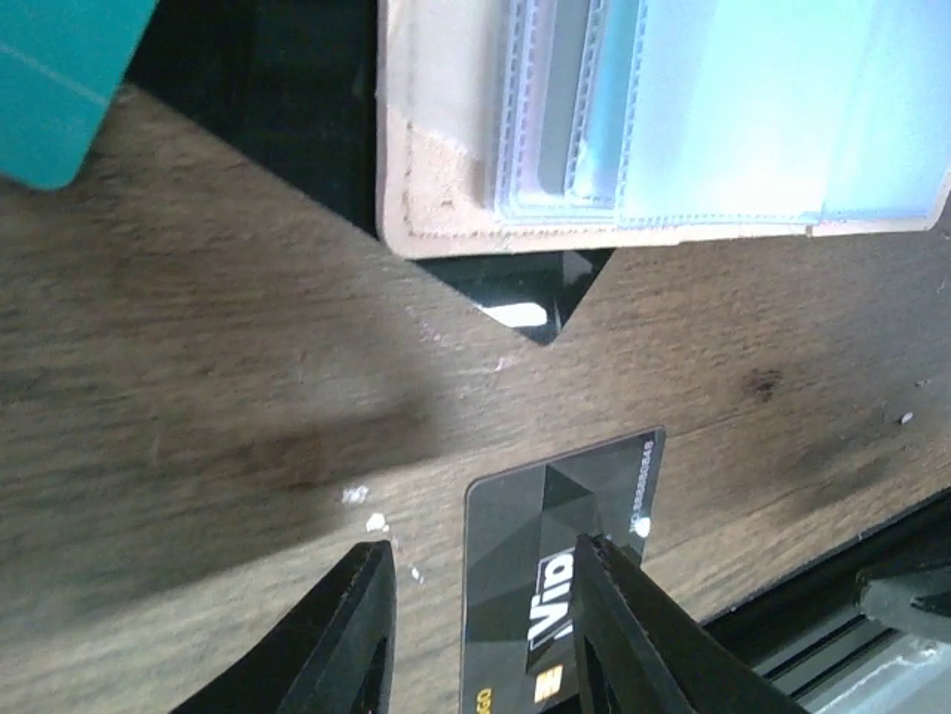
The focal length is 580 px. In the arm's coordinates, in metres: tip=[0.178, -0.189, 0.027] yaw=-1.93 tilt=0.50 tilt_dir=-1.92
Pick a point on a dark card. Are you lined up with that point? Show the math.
Dark card: at (526, 513)
Where the gripper would land: (430, 500)
Offset right in the image ~ 0.023 m
Offset up in the image ~ -0.013 m
Image right, in the arm's axes = (cos(yaw), sin(yaw)) = (cos(-1.93), sin(-1.93)) = (-0.352, -0.936)
Image up, in the arm's axes = (-sin(yaw), cos(yaw)) = (0.936, -0.352)
Move = offset right * image right + offset up * image up = 0.023 * (-0.352, -0.936) + (-0.013) * (0.936, -0.352) = (-0.020, -0.017) m
New position = tip + move = (0.178, -0.189) + (-0.020, -0.017) = (0.158, -0.206) m
Distance to move = sqrt((-0.020)**2 + (-0.017)**2) = 0.026 m
Lined up (within 0.02 m)? 0.026 >= 0.02, so no
